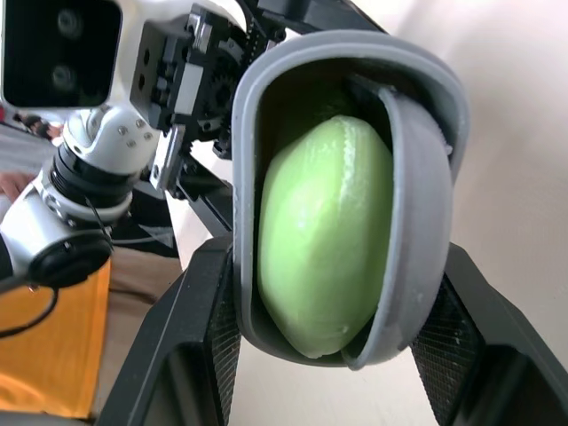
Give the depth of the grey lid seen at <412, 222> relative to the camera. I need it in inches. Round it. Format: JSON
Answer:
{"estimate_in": 2}
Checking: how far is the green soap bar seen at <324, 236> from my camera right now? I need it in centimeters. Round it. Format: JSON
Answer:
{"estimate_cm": 6}
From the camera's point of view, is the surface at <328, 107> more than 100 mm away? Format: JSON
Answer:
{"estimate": false}
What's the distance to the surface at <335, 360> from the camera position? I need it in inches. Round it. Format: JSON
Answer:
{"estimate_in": 3}
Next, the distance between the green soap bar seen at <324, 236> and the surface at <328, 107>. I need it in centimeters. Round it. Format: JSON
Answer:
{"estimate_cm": 3}
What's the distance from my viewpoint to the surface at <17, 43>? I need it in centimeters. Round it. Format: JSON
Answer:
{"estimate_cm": 11}
